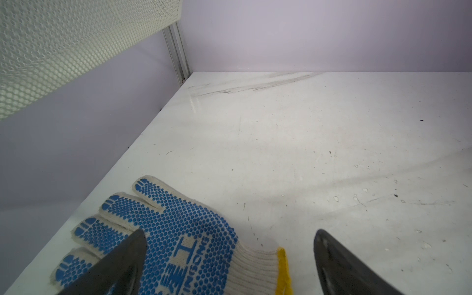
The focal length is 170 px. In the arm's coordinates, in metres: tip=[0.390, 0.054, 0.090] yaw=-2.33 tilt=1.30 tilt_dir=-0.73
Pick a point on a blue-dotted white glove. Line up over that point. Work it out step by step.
Blue-dotted white glove: pixel (199, 260)
Going straight down, the gripper lands at: (240, 271)
Gap right in the picture ≈ -0.037 m
Gap up in the picture ≈ 0.010 m
Picture right, in the arm's axes = (cos(yaw), sin(yaw)) = (cos(-2.33), sin(-2.33)) = (-0.688, -0.725)
Picture up, in the arm's axes = (-sin(yaw), cos(yaw)) = (0.725, -0.688)
Move = gap right × picture right + gap up × picture up = -0.037 × (-0.688, -0.725) + 0.010 × (0.725, -0.688) = (0.033, 0.020) m
New position = tip + move = (0.390, 0.054) + (0.033, 0.020) = (0.423, 0.074) m
Distance to move = √(0.033² + 0.020²) = 0.039 m
Lined up to begin with (within 0.02 m)? 0.039 ≥ 0.02, so no
